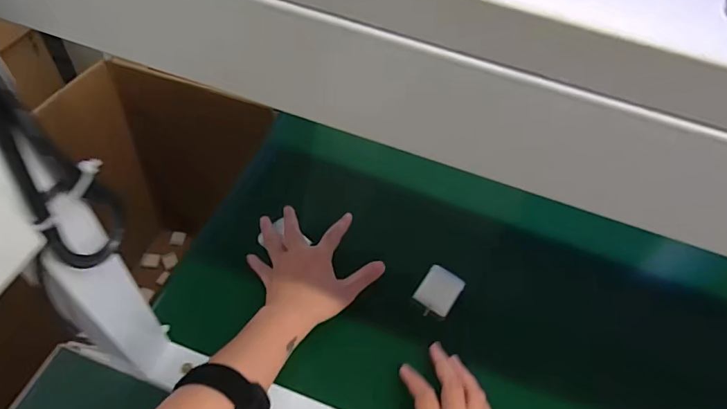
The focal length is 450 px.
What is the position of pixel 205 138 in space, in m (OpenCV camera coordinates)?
(-0.299, -0.125, 0.834)

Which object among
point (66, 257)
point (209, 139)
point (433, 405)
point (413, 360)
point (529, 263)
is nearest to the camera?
point (66, 257)

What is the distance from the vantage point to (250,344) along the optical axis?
360mm

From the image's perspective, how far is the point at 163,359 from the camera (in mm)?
446

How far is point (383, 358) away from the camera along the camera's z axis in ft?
1.580

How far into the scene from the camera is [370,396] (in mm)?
462

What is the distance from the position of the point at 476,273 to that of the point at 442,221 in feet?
0.366

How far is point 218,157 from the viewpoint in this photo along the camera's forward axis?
2.804ft

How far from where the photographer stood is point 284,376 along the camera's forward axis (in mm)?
467

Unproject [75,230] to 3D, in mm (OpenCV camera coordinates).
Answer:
(-169, 15, 255)

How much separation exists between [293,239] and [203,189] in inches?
16.66

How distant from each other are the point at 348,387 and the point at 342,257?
0.444 meters

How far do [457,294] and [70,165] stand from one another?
409 mm

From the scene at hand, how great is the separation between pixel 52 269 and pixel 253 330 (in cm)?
16.3

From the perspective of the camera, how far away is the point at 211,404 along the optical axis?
11.46 inches

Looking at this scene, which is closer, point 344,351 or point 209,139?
point 344,351

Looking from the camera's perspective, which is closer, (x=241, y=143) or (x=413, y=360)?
(x=413, y=360)

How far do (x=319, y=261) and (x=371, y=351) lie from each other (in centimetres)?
11.7

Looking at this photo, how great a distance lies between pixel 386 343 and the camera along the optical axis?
1.606 ft

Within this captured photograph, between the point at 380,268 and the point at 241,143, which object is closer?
the point at 380,268

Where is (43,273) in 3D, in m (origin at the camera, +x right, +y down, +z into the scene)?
(-0.185, 0.040, 0.251)

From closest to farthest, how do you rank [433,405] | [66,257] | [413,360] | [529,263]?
1. [66,257]
2. [433,405]
3. [413,360]
4. [529,263]

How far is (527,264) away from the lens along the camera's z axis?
0.751 metres
